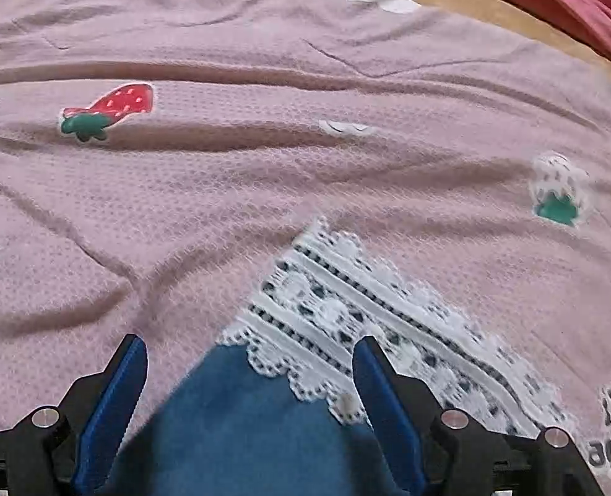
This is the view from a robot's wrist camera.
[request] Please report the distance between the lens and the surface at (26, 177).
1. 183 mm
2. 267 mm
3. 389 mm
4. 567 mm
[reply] 1.
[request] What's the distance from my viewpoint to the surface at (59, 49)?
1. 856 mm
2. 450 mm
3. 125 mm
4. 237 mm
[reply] 4.
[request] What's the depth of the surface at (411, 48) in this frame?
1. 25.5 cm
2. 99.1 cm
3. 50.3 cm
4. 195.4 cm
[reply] 1.
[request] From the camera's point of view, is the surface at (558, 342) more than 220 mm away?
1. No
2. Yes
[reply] 1.
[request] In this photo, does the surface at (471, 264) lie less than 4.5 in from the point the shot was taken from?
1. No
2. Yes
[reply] 1.
